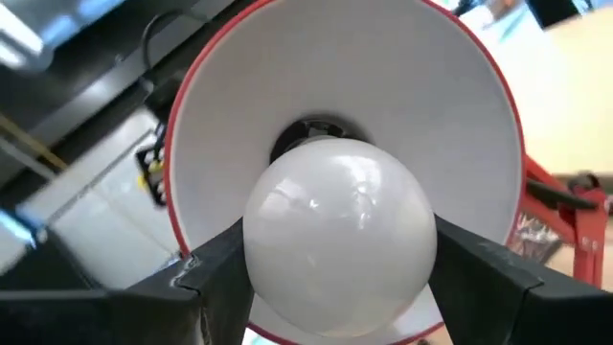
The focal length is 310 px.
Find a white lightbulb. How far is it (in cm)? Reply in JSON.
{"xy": [338, 235], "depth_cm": 7.9}
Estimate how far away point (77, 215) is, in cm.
246.6
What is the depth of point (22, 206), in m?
2.587
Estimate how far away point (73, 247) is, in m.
2.443
